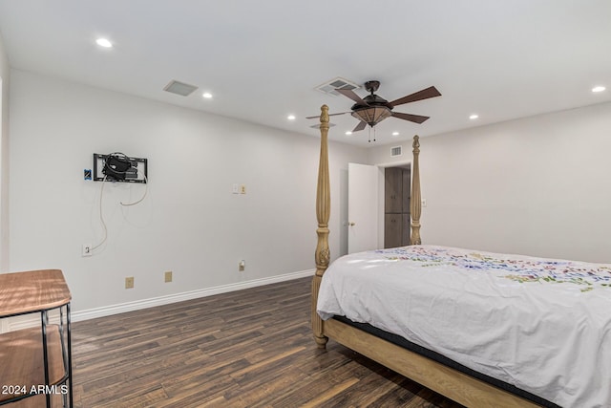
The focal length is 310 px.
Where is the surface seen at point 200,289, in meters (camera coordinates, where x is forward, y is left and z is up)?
(3.96, 1.36, -1.09)

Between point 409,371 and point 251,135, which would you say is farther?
point 251,135

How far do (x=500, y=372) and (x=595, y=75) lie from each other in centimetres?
290

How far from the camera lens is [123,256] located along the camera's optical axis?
11.2 feet

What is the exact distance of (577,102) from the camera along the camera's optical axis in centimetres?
349

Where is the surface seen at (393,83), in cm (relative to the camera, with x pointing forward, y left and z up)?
(304, -87, 119)

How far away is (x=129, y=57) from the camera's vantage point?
257 cm

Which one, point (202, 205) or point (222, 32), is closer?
point (222, 32)

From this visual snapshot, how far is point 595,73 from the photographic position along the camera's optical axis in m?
2.76

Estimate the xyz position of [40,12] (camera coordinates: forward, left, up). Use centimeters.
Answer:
(198, 170, 123)

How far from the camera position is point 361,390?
199cm

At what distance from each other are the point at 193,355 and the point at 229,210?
6.99ft

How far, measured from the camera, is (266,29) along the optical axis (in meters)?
2.15

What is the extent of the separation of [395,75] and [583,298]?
7.21 ft

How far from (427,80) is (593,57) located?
1252mm

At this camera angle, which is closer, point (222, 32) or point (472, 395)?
point (472, 395)

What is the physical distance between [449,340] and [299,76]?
8.04ft

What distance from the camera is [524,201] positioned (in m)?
4.07

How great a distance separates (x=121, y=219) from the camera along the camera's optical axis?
3.38m

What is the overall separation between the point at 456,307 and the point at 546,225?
313cm

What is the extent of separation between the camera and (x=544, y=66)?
8.64 feet

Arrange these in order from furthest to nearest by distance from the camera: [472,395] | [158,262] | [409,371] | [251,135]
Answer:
1. [251,135]
2. [158,262]
3. [409,371]
4. [472,395]

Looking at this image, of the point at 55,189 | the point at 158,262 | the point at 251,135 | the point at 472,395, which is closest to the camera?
the point at 472,395
